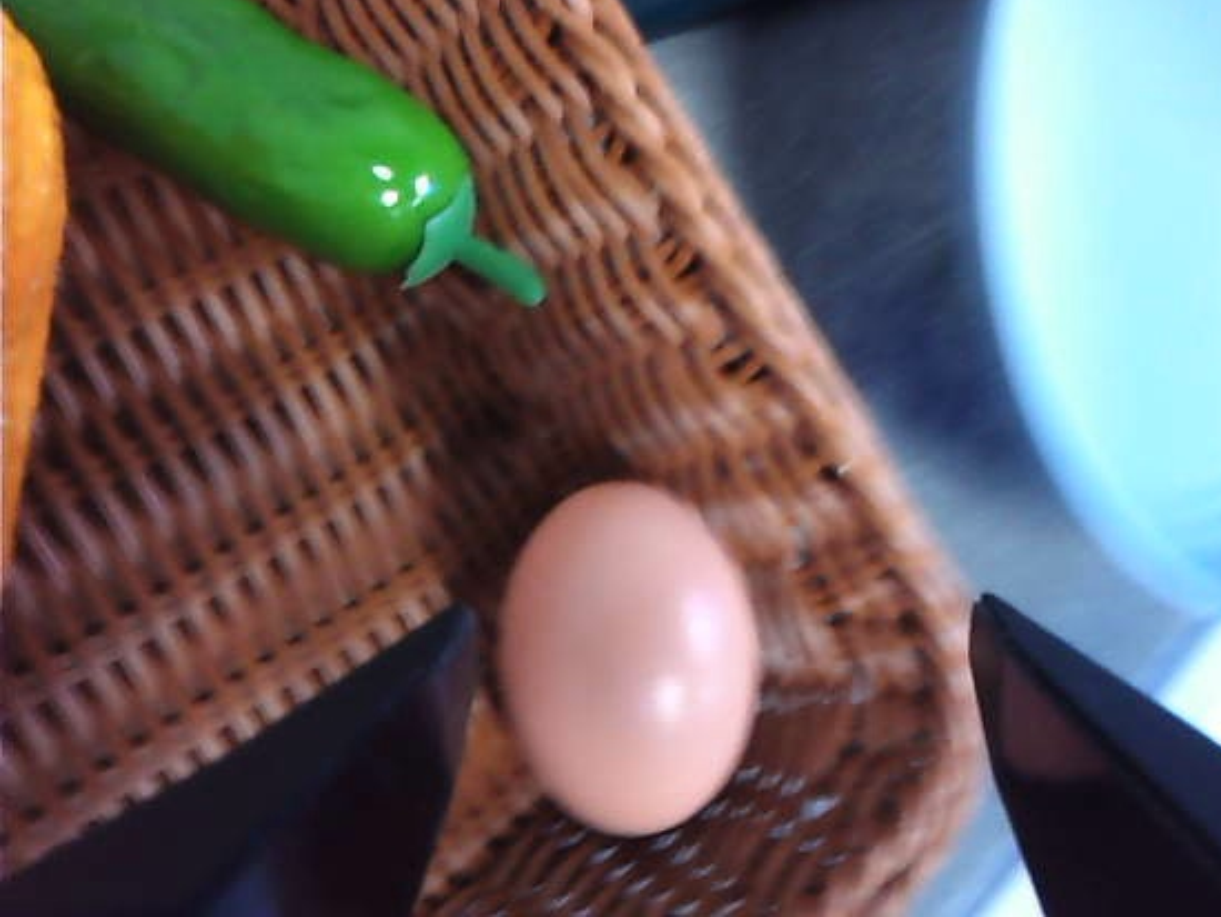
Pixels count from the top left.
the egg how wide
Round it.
approximately 0.04 m
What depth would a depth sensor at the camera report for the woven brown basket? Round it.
approximately 0.18 m
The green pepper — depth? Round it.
approximately 0.16 m
